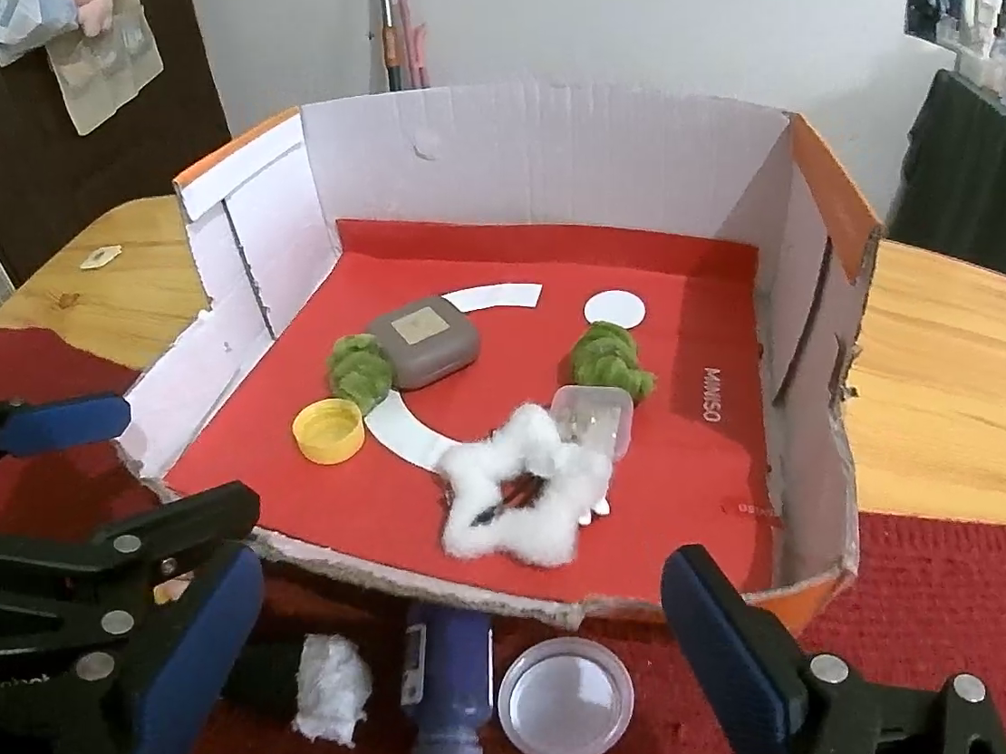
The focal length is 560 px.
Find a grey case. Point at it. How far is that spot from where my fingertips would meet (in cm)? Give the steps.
Where the fingertips would meet: pixel (463, 552), depth ~ 12.9 cm
Grey case: pixel (431, 343), depth ~ 25.5 cm
Forward = object depth - fingertip depth = 25.5 - 12.9 = 12.6 cm
Right of the fingertips ~ -1.4 cm
Down from the fingertips ~ -6.1 cm
Distance = sqrt(forward**2 + right**2 + down**2) = sqrt(12.6**2 + (-1.4)**2 + (-6.1)**2) = 14.1 cm
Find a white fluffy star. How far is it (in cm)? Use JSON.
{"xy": [522, 487], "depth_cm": 20.1}
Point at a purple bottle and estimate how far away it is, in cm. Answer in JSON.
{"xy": [449, 695], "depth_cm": 14.3}
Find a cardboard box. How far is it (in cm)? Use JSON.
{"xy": [536, 156], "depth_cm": 27.7}
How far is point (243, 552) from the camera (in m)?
0.105
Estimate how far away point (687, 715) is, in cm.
14.6
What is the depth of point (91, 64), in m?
0.900
